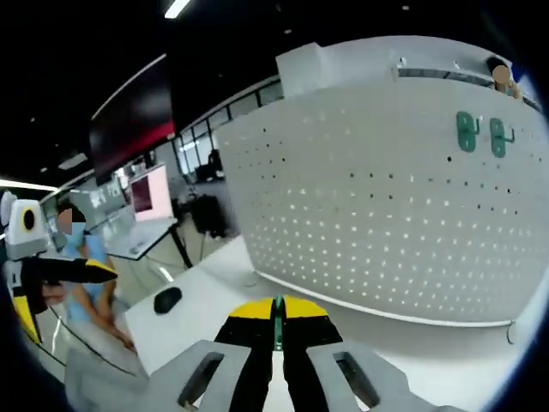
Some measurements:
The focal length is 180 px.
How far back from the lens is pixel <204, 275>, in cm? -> 49.3 cm
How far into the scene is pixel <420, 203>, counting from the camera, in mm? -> 168 mm
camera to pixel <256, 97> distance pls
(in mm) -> 3454 mm
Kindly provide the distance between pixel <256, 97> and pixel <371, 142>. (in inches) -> 163.6 in
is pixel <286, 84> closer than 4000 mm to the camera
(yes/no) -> Yes
